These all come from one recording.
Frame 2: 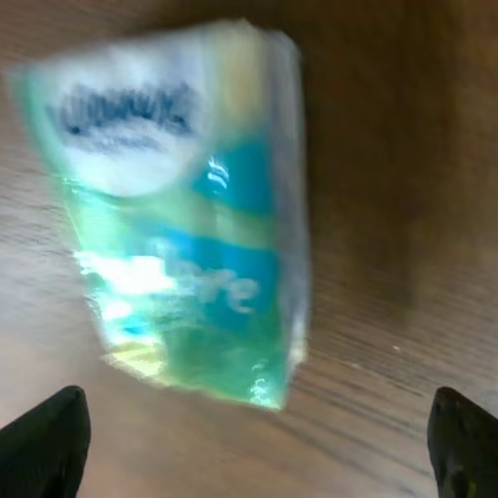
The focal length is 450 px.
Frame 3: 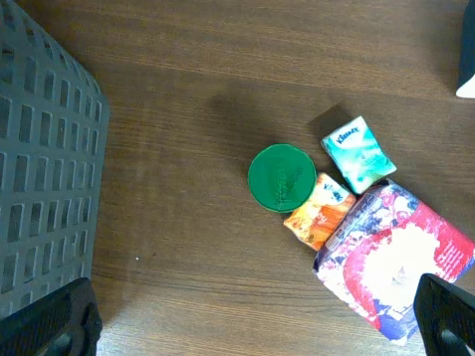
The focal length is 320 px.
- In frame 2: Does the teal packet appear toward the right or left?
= left
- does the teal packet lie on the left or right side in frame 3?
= right
